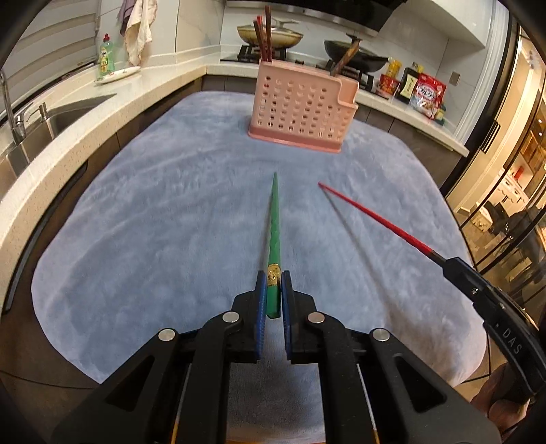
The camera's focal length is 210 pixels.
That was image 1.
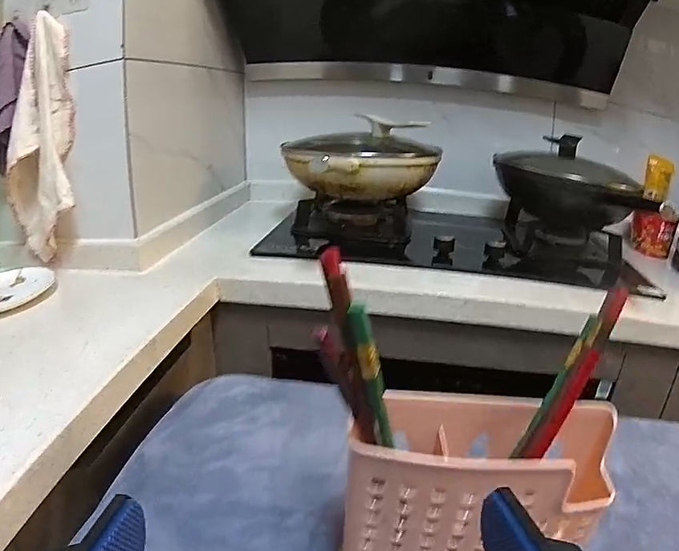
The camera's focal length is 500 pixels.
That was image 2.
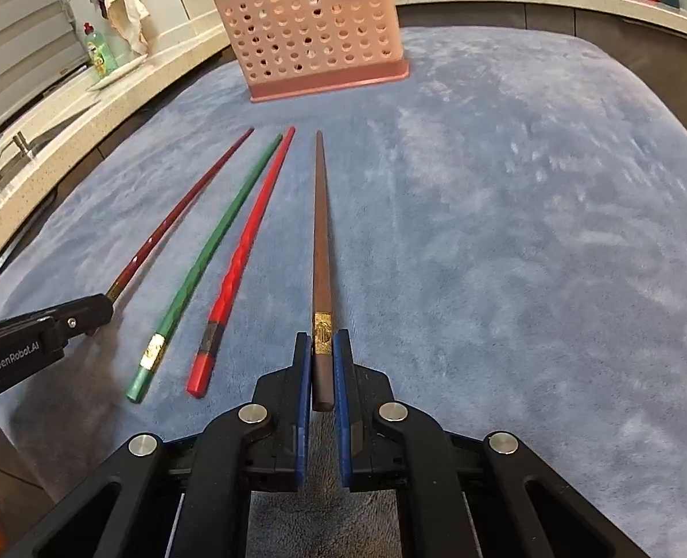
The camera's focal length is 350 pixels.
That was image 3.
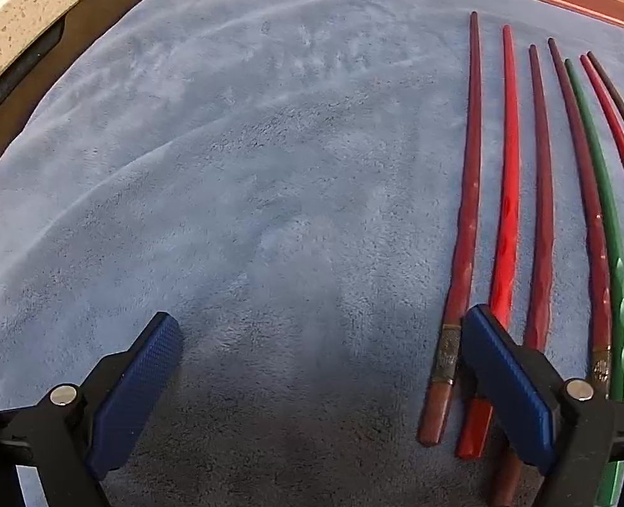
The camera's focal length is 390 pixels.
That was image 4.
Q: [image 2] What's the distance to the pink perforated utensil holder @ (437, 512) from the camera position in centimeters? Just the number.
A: 27.1
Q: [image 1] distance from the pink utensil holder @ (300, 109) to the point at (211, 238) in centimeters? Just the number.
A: 25.7
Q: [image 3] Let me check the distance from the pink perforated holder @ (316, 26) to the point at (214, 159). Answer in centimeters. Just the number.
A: 16.8
